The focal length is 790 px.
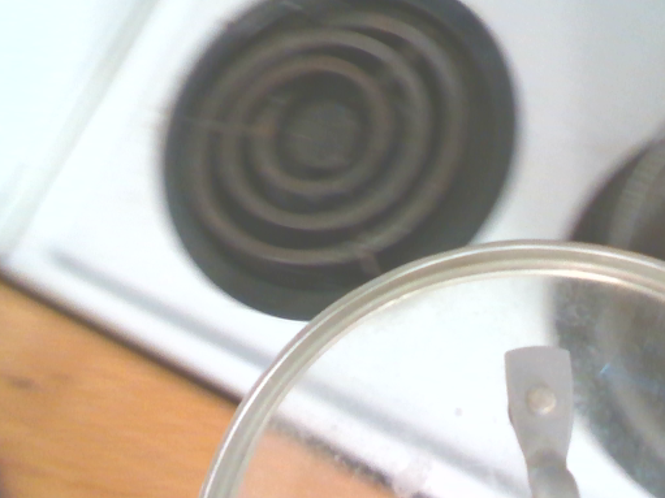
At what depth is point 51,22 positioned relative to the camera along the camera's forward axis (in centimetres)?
43.8

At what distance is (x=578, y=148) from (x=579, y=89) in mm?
30

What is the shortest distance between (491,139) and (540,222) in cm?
4.6

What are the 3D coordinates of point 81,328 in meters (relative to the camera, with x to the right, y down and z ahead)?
(-0.119, 0.038, 0.386)

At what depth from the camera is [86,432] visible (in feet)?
1.213

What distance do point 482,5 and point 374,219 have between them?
123 millimetres

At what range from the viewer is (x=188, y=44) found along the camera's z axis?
41.8 cm

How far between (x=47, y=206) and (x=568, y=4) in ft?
0.914

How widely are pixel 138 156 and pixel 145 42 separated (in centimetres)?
6.5

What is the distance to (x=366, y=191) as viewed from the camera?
371 mm

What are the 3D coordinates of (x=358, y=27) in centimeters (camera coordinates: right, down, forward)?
(1.3, -11.1, 39.4)

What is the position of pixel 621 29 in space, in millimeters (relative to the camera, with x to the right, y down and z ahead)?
(138, -105, 371)

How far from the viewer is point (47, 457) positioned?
14.59 inches

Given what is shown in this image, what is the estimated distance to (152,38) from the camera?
0.423 m

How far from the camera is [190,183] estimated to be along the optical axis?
0.392 m

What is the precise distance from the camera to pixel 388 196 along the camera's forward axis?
364 millimetres

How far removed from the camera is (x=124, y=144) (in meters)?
0.410

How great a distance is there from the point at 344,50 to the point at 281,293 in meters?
0.126
